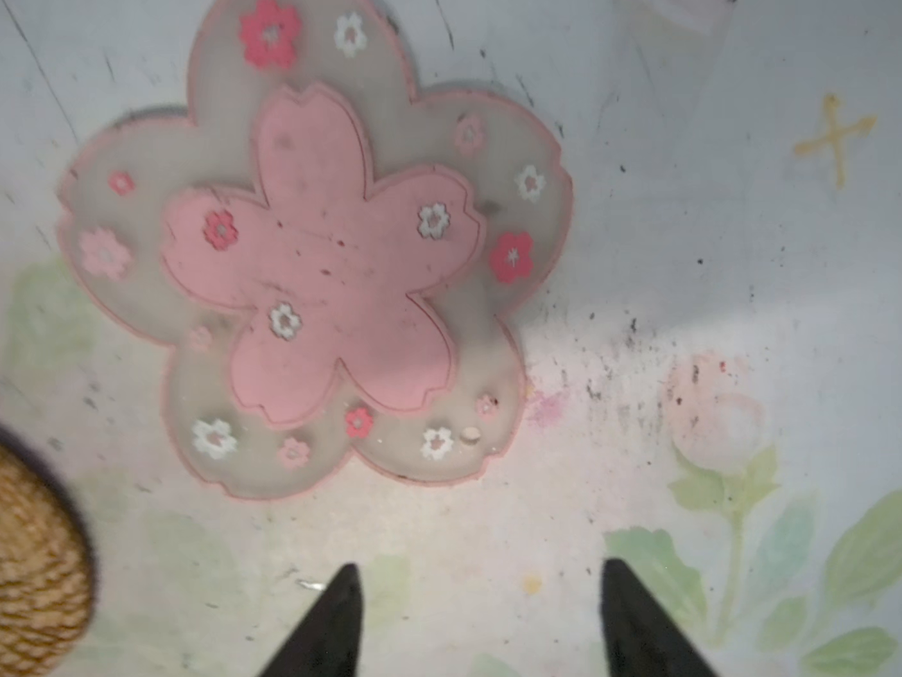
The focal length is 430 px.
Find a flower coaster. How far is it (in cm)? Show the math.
Location: (314, 234)
Edges: (165, 116), (516, 428)
Apparent size = √((516 - 165)² + (428 - 116)²) = 470 px
Real size ≈ 14.3 cm
Depth = focal length × real size / apparent size = 430 × 14.3 / 470 = 13.1 cm
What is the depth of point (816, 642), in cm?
17.0
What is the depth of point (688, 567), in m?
0.162
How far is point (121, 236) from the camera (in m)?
0.137
